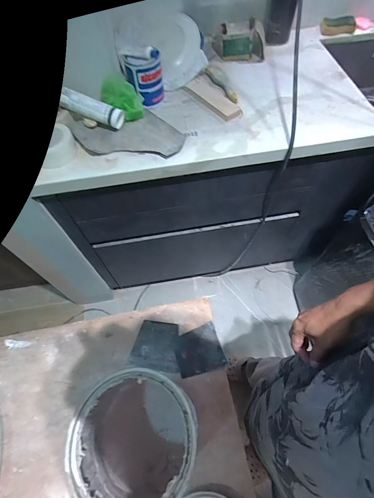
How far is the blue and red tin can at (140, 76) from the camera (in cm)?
76.4
